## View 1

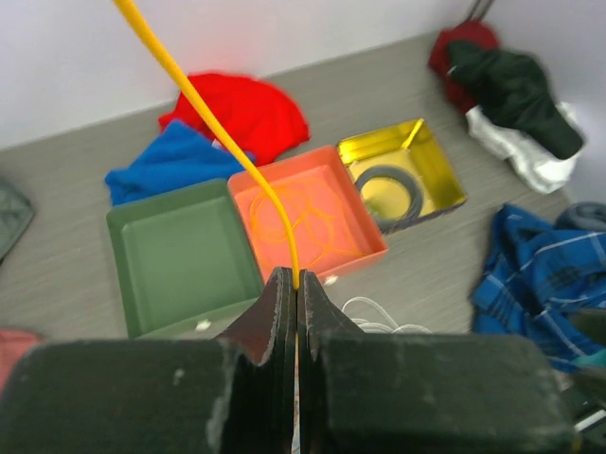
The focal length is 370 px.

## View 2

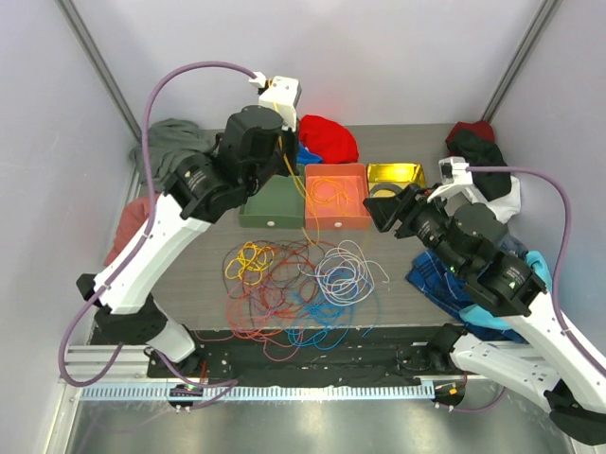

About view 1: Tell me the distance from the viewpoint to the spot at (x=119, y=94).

I'd say 62.1 cm.

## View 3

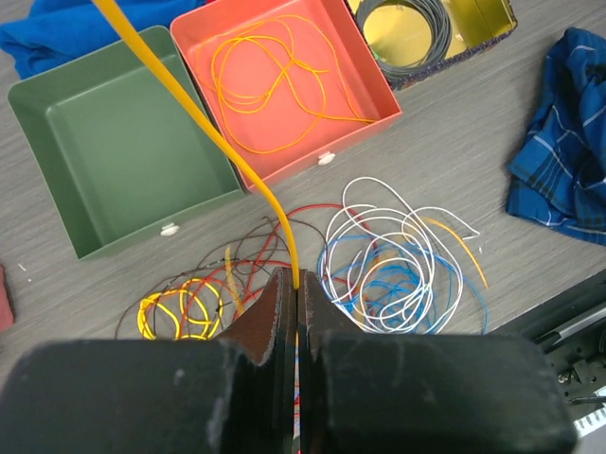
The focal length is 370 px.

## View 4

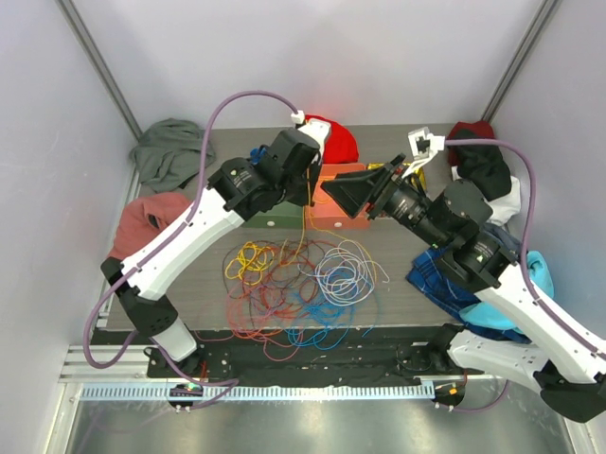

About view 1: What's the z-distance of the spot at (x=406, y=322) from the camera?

The spot at (x=406, y=322) sits about 56.6 cm away.

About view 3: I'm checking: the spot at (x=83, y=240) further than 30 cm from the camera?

Yes

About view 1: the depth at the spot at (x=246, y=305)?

Its depth is about 51.1 cm.

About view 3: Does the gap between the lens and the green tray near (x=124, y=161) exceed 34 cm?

Yes

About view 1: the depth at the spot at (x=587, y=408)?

Estimated at 54.3 cm.

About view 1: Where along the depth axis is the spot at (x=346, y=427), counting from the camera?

About 3.0 cm.

